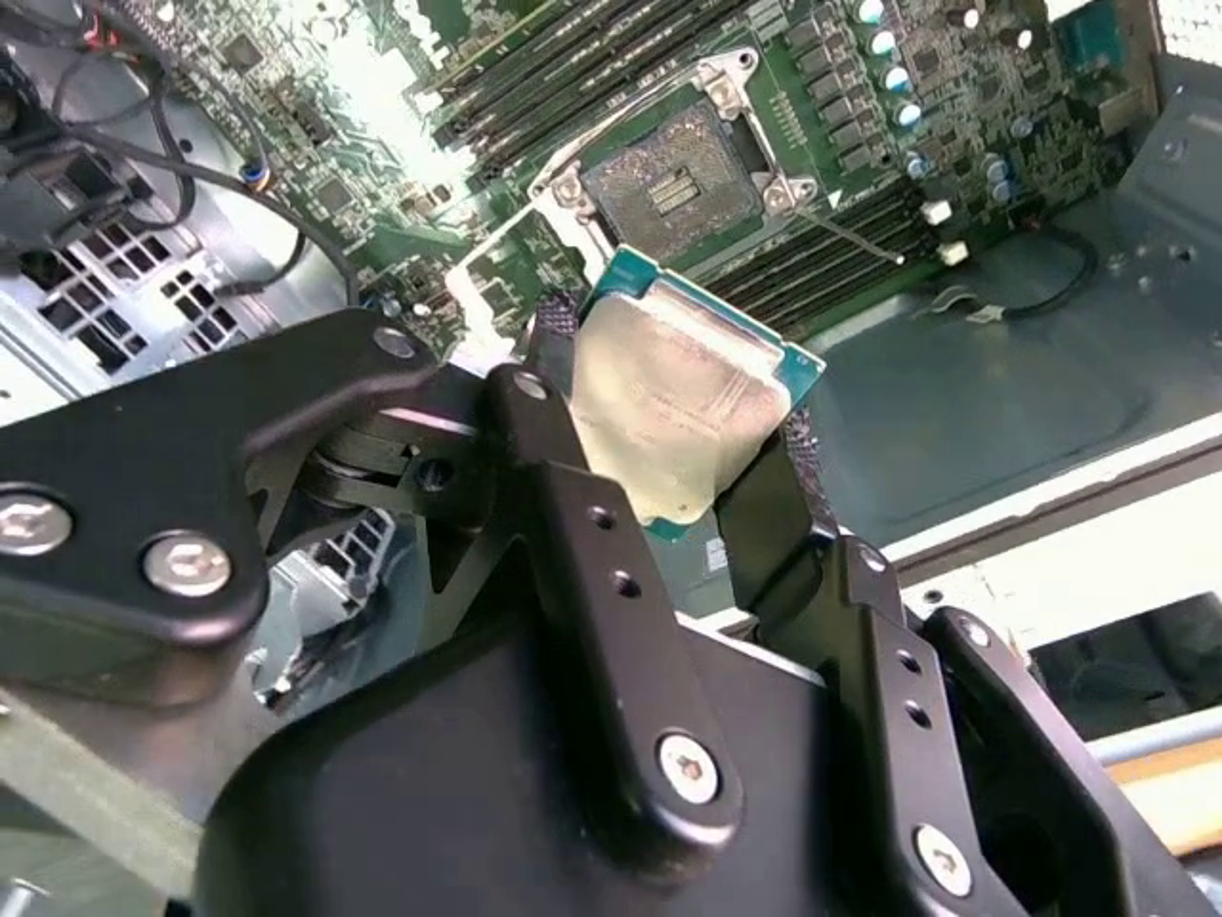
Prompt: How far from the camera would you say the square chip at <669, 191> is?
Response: 31.0 centimeters

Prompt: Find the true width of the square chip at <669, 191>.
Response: 5.7 centimeters

